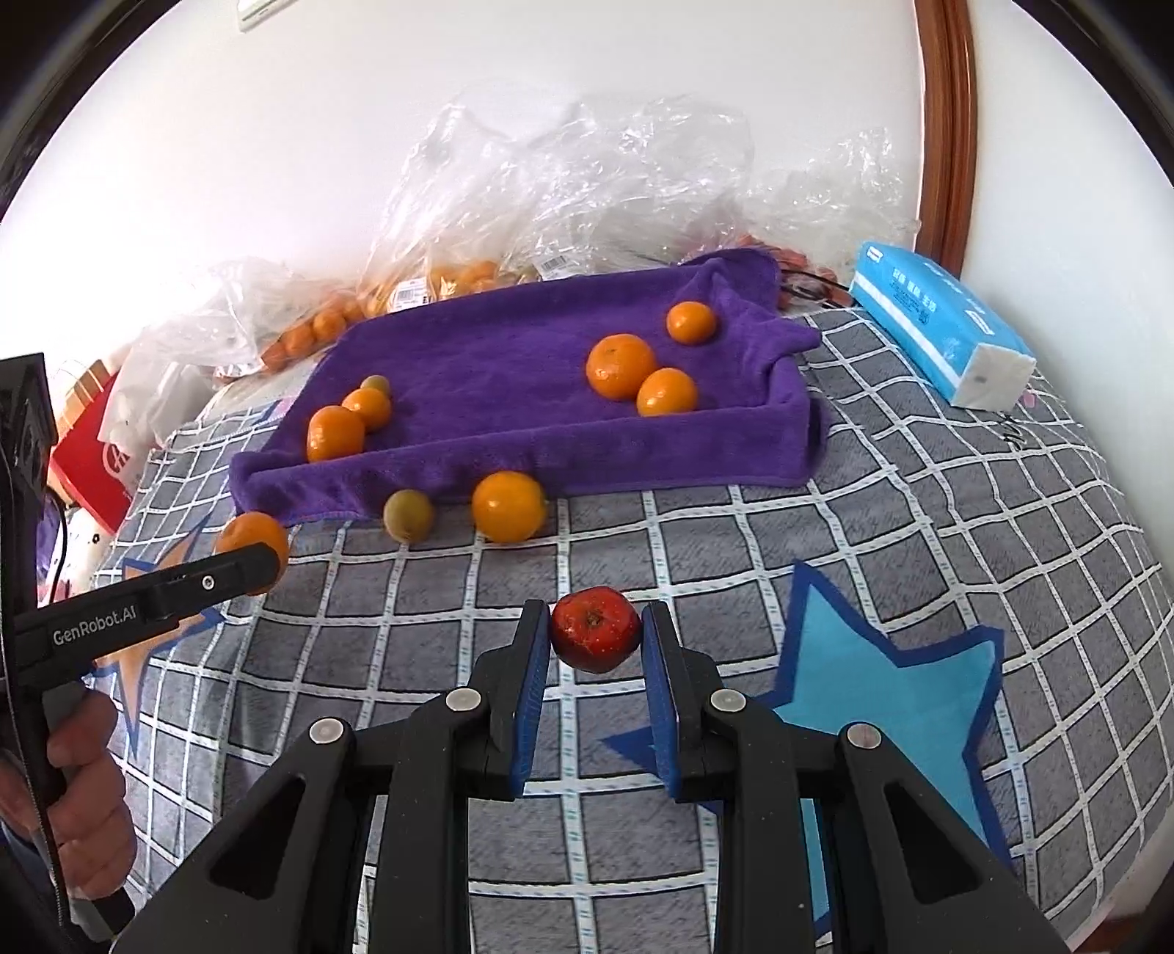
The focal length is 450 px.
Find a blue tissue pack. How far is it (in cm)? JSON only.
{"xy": [894, 282], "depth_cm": 25.9}
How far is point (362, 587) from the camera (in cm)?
20.3
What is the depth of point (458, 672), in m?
0.168
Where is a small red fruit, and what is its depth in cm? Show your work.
Location: (593, 624)
Edge pixels: (566, 595), (621, 663)
Apparent size = sqrt((621 - 566)^2 + (663 - 595)^2) = 87 px
True size ≈ 2.2 cm
Depth = focal length * true size / apparent size = 450 * 2.2 / 87 = 11.4 cm
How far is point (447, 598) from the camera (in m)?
0.194
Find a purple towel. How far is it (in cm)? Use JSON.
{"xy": [491, 389], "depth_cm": 29.6}
